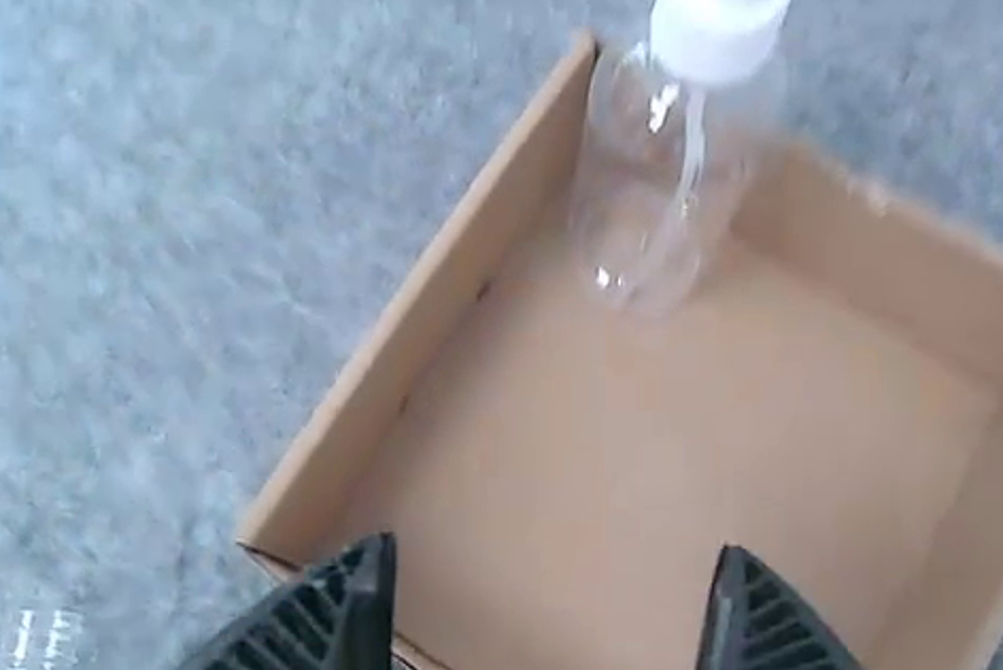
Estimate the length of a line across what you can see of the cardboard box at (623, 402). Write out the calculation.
True span ≈ 16.3 cm
Edge pixels: (417, 265), (994, 650)
Span in the image = √((994 - 417)² + (650 - 265)²) = 694 px
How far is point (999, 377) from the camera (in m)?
0.273
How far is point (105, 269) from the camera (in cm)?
29.5
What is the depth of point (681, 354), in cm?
27.8
